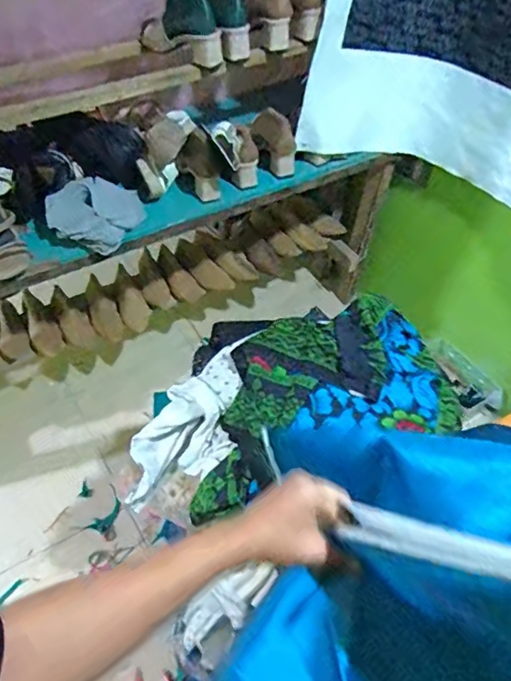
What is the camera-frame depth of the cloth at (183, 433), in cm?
95.5
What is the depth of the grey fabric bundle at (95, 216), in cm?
113.8
